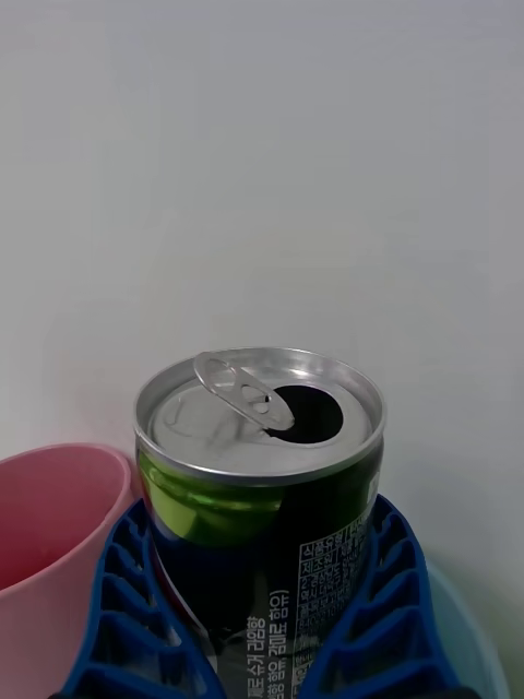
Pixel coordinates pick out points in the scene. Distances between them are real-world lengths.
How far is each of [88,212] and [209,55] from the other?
127mm

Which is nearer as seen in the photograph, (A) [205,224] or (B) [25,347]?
(A) [205,224]

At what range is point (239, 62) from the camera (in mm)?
193

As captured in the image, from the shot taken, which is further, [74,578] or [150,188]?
[74,578]

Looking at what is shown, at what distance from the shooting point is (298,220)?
0.674 feet

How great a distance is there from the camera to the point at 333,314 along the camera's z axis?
0.215 meters

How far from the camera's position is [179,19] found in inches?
7.86

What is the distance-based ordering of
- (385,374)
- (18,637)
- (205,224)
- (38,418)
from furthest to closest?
(38,418), (18,637), (205,224), (385,374)

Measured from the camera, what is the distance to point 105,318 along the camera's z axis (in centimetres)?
31.0

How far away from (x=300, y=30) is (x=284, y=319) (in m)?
0.128

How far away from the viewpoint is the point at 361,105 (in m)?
0.174

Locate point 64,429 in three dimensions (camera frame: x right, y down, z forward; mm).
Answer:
(-182, 73, 404)

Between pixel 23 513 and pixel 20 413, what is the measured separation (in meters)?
0.105

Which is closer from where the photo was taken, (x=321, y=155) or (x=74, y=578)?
(x=321, y=155)

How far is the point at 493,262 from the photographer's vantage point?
0.169 metres

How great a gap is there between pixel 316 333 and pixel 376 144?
92 mm

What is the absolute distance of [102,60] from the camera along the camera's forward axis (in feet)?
0.755

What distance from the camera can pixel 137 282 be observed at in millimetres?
279

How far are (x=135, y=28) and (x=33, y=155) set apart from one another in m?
0.119

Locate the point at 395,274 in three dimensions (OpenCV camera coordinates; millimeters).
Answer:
(62, -35, 191)

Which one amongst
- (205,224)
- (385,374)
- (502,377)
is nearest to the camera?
(502,377)

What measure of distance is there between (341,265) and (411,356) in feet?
0.176

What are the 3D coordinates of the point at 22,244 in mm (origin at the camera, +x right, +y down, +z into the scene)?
(-181, -84, 327)
